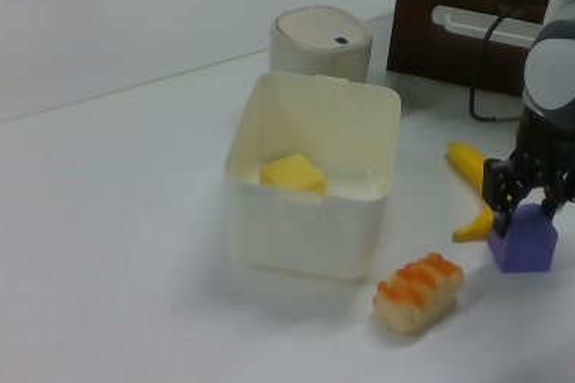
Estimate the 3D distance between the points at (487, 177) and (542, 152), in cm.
7.4
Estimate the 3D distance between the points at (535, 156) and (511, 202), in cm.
7.0
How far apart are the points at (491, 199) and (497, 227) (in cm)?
5.0
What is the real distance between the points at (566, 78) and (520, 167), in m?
0.231
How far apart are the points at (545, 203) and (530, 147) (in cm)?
11.9
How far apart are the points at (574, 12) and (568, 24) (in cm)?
9.7
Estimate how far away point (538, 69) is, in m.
0.844
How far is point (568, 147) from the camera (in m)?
1.003
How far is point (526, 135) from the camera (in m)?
1.018
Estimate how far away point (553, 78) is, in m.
0.830
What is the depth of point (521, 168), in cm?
103.4
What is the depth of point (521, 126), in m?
1.027
